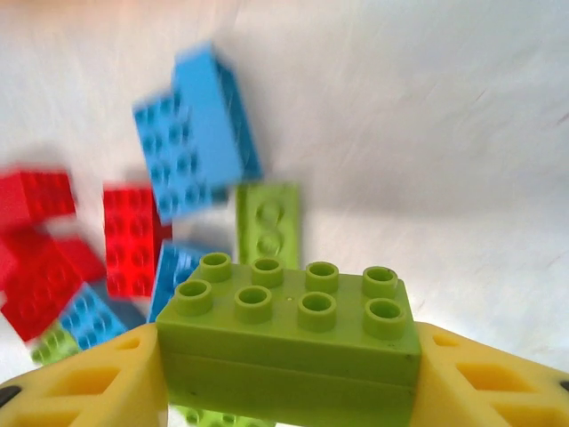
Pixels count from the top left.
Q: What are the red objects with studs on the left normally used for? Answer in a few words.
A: Building toy structures
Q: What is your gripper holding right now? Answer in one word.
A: Brick
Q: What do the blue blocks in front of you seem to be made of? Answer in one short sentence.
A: They seem to be made of plastic.
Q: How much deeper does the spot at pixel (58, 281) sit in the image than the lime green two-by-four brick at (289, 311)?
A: The spot at pixel (58, 281) is 12.1 cm farther back.
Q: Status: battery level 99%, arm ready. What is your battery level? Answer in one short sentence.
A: My battery level is 99%.
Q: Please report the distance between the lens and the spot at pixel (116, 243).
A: Looks like 19.4 cm.
